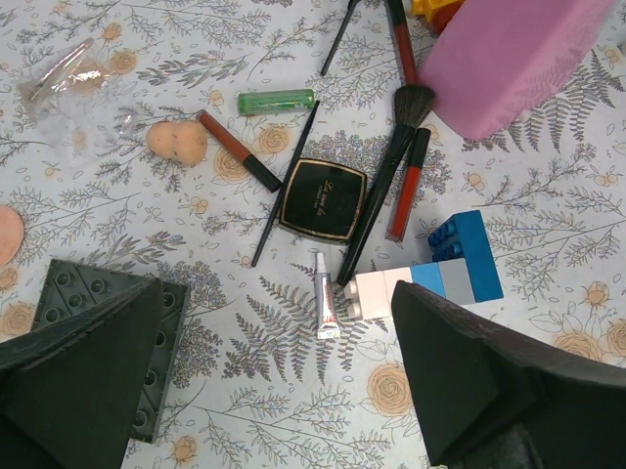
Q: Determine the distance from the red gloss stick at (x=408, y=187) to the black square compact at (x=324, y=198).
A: About 7.3 centimetres
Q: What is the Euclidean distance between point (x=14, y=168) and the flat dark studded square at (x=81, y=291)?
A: About 14.8 centimetres
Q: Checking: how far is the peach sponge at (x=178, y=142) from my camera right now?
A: About 34.7 centimetres
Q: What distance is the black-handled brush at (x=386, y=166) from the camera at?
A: About 36.7 centimetres
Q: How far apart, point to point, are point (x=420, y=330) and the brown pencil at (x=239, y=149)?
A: About 28.5 centimetres
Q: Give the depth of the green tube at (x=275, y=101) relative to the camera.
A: About 37.8 centimetres
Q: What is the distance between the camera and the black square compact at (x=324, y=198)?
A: About 35.4 centimetres
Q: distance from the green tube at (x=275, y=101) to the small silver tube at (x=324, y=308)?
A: About 18.9 centimetres
